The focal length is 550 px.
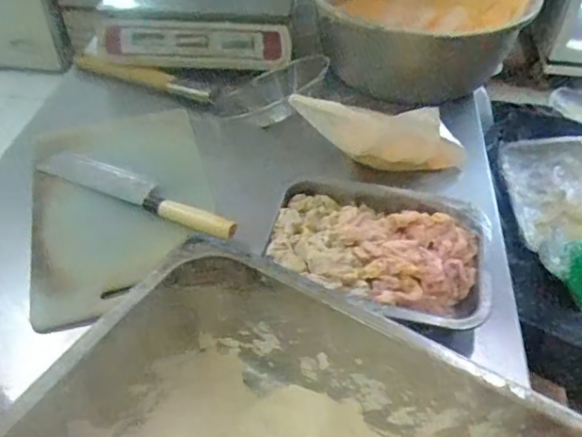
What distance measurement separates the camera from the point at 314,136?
819mm

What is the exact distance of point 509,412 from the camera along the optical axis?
394 millimetres

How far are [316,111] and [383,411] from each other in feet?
1.122

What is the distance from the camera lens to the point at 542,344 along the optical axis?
0.958m

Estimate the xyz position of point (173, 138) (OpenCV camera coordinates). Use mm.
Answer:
(-171, -116, 804)

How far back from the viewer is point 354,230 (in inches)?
24.78

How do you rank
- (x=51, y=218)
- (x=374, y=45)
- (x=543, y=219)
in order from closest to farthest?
(x=51, y=218), (x=374, y=45), (x=543, y=219)

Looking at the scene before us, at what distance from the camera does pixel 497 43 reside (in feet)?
2.783

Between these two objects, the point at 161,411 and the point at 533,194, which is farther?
the point at 533,194

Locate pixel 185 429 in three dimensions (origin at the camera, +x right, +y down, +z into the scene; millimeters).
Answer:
(-97, 194, 507)

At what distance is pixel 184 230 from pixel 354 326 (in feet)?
1.069

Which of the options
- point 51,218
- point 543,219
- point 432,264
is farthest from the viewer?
point 543,219

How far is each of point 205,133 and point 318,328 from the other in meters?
0.430

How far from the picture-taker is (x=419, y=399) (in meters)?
0.445

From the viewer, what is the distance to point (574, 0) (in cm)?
186.3

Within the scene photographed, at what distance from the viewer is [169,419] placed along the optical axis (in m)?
0.511

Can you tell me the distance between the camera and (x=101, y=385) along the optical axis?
0.443 m

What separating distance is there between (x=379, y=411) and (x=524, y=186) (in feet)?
2.880

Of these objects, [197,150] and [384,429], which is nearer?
[384,429]

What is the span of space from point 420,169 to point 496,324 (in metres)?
0.240

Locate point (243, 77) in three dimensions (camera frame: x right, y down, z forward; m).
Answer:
(-0.077, -0.229, 0.898)

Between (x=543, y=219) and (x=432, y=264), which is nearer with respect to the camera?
(x=432, y=264)

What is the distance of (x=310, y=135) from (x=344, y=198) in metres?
0.165
